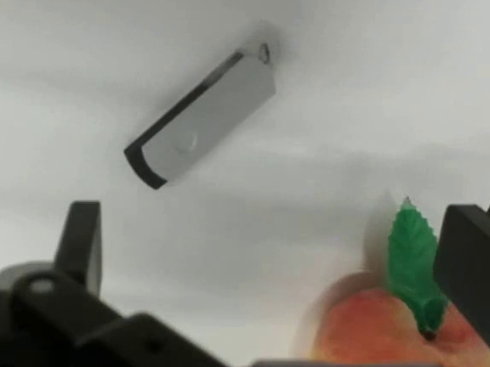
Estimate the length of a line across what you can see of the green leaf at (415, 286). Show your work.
Real size ≈ 5.0 cm
Edges: (400, 205), (425, 336)
Size in pixels = √((425 - 400)² + (336 - 205)²) = 133 px
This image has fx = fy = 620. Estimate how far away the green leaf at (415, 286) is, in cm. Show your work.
Distance from the camera = focal length × real size / size in pixels = 620 × 5.0 / 133 = 23.3 cm
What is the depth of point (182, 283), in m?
0.242
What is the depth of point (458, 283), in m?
0.151
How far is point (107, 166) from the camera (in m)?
0.211
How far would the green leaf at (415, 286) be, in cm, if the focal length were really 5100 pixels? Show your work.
Distance from the camera = focal length × real size / size in pixels = 5100 × 5.0 / 133 = 191.7 cm
